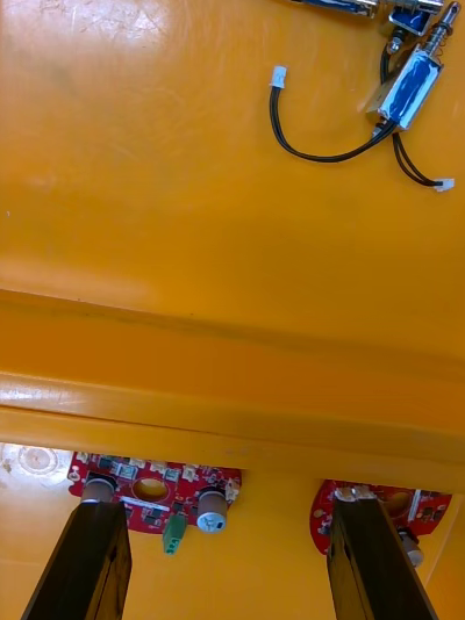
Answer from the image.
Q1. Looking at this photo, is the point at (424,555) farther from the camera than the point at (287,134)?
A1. yes

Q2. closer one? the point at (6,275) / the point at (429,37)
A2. point at (429,37)

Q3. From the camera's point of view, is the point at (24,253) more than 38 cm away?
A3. no

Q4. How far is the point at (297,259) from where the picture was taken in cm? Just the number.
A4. 22.2

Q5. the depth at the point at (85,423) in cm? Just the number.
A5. 17.4

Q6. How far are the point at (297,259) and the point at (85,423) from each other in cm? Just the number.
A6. 12.0

